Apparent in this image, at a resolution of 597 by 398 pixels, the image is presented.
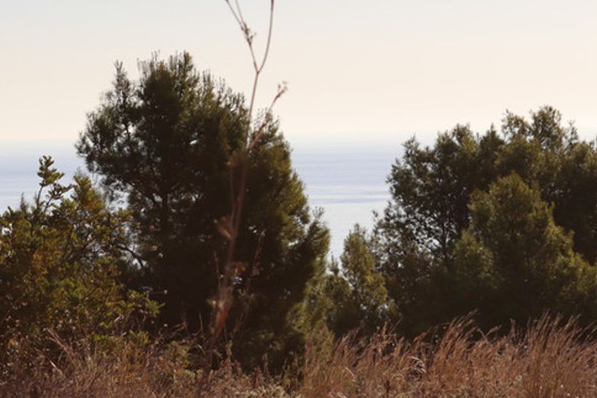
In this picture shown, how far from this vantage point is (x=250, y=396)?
6.79 metres

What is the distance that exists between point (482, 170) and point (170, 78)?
51.7 ft

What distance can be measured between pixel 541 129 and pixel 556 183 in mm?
5751

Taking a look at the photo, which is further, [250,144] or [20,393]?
[20,393]

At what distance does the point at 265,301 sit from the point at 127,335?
1400 centimetres

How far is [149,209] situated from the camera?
24.2m

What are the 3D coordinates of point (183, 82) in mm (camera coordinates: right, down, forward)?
(-2442, -2515, 24200)

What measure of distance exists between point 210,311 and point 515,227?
36.9ft

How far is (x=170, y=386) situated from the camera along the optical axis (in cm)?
784

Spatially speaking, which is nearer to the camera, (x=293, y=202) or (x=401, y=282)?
(x=293, y=202)

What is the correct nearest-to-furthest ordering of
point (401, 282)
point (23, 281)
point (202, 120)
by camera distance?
point (23, 281) < point (202, 120) < point (401, 282)

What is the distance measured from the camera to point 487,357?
345 inches

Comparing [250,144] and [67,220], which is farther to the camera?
[67,220]

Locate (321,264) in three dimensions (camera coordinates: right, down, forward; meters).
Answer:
(0.53, 1.44, 24.82)

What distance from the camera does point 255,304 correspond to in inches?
899

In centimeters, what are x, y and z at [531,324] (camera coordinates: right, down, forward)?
(329, 178, 1552)

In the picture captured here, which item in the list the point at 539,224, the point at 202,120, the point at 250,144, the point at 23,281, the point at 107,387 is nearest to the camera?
the point at 250,144

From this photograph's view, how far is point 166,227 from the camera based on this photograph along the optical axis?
23.8 meters

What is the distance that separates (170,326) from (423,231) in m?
19.9

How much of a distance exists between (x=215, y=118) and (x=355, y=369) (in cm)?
1567

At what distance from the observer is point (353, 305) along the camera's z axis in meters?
34.6

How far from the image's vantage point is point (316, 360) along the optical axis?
8.80m

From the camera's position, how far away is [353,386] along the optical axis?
323 inches
